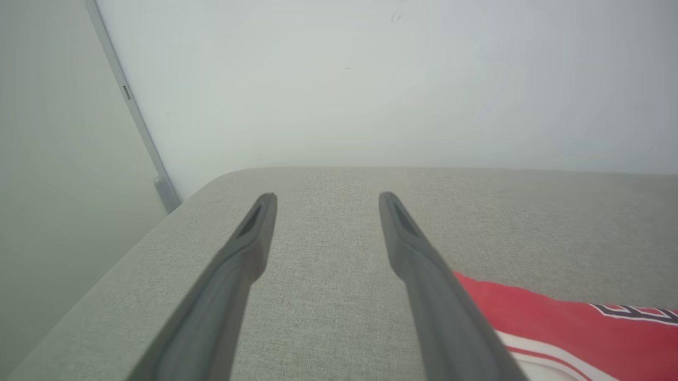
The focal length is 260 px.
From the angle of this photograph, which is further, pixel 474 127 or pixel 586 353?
pixel 474 127

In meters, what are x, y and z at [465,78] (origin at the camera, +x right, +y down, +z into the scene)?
(0.274, -0.228, 0.563)

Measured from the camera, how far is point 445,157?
659 millimetres

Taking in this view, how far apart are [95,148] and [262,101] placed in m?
0.440

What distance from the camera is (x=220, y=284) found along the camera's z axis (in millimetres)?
68

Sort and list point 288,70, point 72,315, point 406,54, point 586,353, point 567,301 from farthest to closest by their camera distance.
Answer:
point 288,70 > point 406,54 > point 72,315 > point 567,301 > point 586,353

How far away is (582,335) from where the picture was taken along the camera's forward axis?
0.192m

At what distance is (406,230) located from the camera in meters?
0.084

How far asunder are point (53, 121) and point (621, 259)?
0.990 metres

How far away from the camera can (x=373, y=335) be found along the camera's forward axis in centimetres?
22.3

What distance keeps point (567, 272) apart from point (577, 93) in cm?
49.4

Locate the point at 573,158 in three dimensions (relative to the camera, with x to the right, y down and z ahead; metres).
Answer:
(0.563, -0.058, 0.609)

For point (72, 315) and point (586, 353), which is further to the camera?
point (72, 315)

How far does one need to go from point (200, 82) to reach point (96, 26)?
27.3 centimetres

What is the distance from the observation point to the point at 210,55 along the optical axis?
24.88 inches

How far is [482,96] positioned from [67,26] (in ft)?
3.104

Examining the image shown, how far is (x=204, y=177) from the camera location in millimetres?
844

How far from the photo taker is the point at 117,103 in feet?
2.229

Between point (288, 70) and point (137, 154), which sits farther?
point (137, 154)

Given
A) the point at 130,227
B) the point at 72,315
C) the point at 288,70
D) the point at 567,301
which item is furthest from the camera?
the point at 130,227

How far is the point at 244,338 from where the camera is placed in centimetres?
23.1

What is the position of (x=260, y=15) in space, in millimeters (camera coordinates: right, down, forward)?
(-176, -372, 569)

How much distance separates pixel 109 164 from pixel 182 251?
0.547 m
